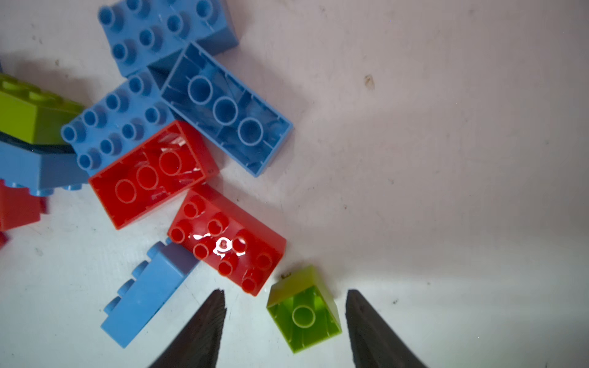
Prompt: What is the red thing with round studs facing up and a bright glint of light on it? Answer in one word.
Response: Brick

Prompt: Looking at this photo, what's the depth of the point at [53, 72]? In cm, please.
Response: About 13.5 cm.

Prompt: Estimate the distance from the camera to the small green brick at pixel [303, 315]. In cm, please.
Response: About 11.9 cm.

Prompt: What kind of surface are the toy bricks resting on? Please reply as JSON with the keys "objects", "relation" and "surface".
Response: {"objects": "toy bricks", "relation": "on", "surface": "pale, whitish flat surface"}

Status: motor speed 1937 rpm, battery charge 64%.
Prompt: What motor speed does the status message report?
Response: The status message reports a motor speed of 1937 rpm.

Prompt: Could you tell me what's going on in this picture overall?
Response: Red, blue and green toy building bricks are scattered on a pale surface, mostly gathered toward the left side. Two dark gripper fingers reach in from the bottom edge, with a green brick between their tips.

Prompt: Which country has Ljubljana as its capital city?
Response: Ljubljana is the capital of Slovenia.

